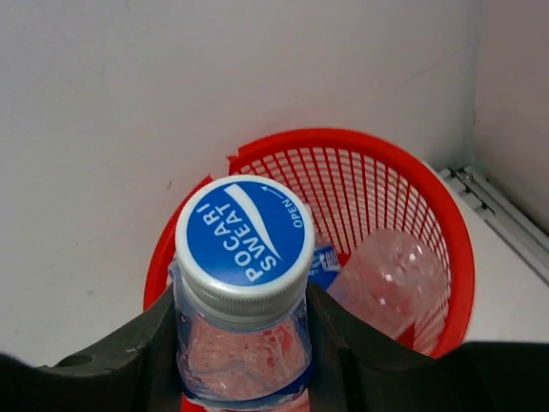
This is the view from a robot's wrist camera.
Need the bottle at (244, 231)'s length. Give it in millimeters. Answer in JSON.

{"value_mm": 69}

